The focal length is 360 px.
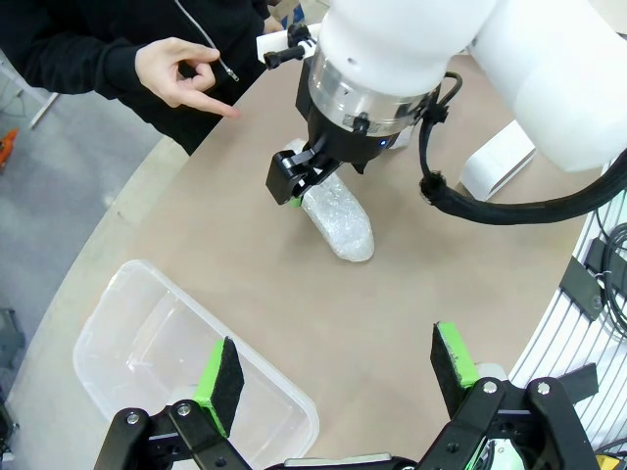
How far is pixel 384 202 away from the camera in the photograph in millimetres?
490

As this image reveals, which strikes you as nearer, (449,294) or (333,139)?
(333,139)

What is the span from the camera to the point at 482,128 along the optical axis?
1.603 feet

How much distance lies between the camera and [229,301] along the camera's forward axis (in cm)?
49.6

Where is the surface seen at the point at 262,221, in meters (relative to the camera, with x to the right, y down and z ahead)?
(-0.074, -0.026, 0.519)

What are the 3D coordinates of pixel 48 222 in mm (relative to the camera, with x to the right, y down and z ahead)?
(-1665, -105, 1797)

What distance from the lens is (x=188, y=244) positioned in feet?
1.75

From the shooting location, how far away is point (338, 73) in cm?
20.1

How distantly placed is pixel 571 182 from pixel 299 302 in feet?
1.48

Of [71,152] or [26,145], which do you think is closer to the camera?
[71,152]

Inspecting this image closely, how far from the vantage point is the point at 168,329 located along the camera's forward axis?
0.51 metres

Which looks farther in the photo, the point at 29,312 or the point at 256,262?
the point at 29,312

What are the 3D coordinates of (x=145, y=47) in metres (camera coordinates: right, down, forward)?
(-0.233, -0.268, 0.405)

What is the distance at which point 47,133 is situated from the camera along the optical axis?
2.04m

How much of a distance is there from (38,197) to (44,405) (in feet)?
4.45

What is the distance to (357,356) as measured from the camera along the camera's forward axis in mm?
441

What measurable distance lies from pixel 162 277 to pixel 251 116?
1.040 ft

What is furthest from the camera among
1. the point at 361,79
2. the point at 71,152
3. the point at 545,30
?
the point at 71,152

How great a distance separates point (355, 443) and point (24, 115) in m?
3.42

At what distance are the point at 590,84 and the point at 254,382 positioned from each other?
19.12 inches

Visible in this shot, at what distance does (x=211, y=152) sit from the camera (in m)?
0.57

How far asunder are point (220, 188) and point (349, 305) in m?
0.27

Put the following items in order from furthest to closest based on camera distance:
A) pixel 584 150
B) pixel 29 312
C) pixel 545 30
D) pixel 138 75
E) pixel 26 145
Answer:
1. pixel 26 145
2. pixel 29 312
3. pixel 138 75
4. pixel 584 150
5. pixel 545 30
